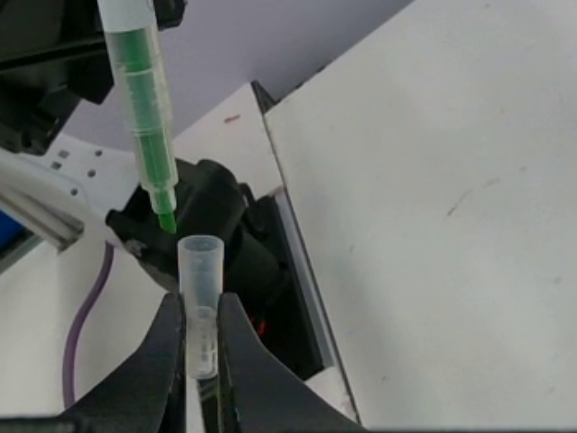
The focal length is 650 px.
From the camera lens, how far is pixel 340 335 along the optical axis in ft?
1.55

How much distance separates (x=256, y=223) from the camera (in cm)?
55.4

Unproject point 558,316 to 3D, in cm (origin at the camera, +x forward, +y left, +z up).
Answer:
(39.0, -15.3, -5.8)

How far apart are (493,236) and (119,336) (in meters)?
0.36

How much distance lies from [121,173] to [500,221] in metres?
0.26

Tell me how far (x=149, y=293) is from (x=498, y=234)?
338mm

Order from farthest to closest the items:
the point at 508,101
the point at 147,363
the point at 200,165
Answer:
the point at 508,101 > the point at 200,165 > the point at 147,363

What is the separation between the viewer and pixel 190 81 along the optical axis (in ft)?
2.39

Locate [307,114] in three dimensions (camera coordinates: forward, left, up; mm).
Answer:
(654, -17, 102)

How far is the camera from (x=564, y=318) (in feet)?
1.27

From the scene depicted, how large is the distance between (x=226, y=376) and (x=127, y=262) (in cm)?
61.3

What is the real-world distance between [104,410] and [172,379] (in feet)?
0.05

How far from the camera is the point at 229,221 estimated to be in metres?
0.46

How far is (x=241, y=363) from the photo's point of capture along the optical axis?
10.1cm

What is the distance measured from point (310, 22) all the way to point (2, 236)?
2.075ft

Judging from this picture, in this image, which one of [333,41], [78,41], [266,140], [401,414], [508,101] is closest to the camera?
[78,41]

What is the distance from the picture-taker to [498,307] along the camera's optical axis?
415 mm

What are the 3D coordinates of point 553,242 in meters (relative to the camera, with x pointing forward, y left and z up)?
(0.418, -0.161, -0.016)

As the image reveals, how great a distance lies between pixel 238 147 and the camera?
68.5cm

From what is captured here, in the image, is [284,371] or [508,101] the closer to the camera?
[284,371]

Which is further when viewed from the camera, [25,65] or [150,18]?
[25,65]

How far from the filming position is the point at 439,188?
497mm

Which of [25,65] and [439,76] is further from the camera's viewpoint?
[439,76]
